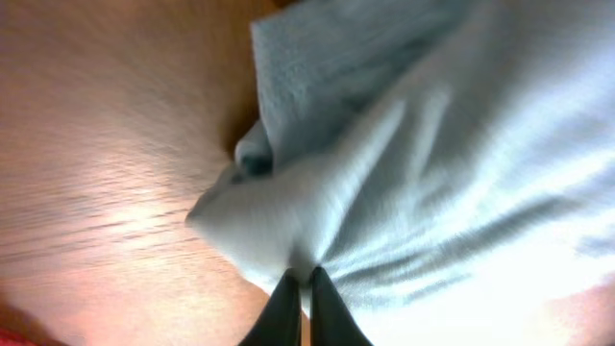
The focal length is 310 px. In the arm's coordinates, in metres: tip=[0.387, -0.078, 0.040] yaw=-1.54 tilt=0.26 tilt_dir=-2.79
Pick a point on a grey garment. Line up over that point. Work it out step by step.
Grey garment: at (419, 179)
Where the gripper would land: (298, 201)
Offset right in the picture ≈ 0.050 m
Offset up in the picture ≈ 0.001 m
Picture right, in the arm's axes = (cos(yaw), sin(yaw)) = (cos(-1.54), sin(-1.54)) = (0.031, -1.000)
Picture up, in the arm's axes = (-sin(yaw), cos(yaw)) = (1.000, 0.031)
Move = offset right × picture right + offset up × picture up = 0.050 × (0.031, -1.000) + 0.001 × (1.000, 0.031) = (0.003, -0.050) m
Goal = tip + move = (0.387, -0.078) + (0.003, -0.050) = (0.390, -0.128) m
Distance to move = √(0.003² + (-0.050)²) = 0.050 m
Lined up before the move (within 0.02 m)? 0.050 ≥ 0.02, so no
